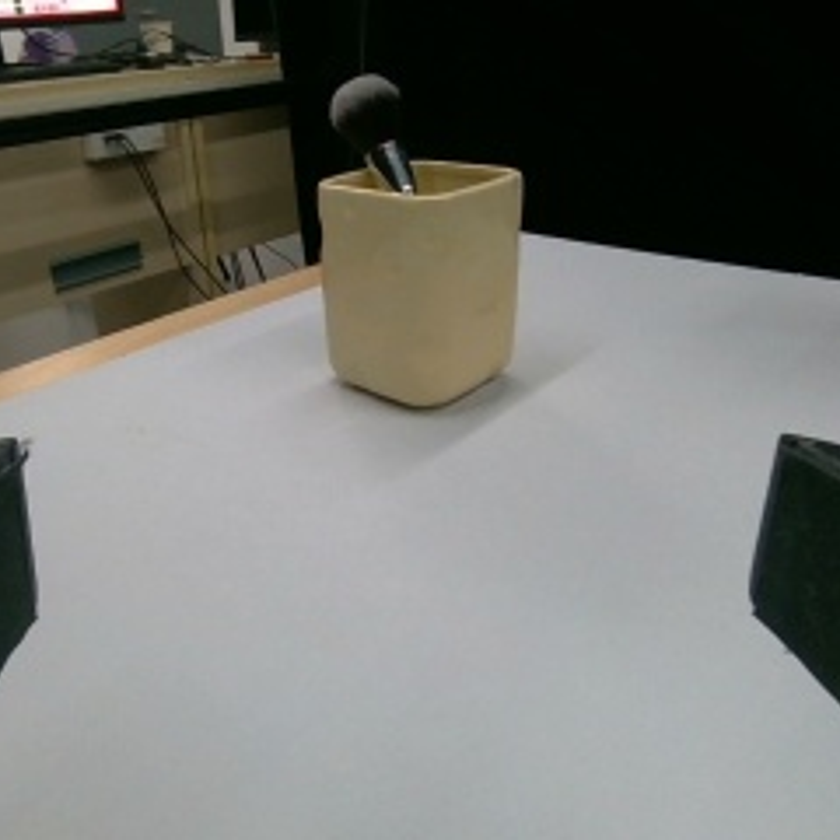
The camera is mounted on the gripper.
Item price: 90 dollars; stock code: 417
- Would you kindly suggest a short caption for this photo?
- Makeup brush in a cream holder
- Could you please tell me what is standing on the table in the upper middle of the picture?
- It is a cream-coloured, square-sided container with a brush in it.
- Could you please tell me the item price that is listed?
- 90 dollars
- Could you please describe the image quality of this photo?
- Rather soft and low-resolution
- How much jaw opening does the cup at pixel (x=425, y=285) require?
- 9.9 cm.
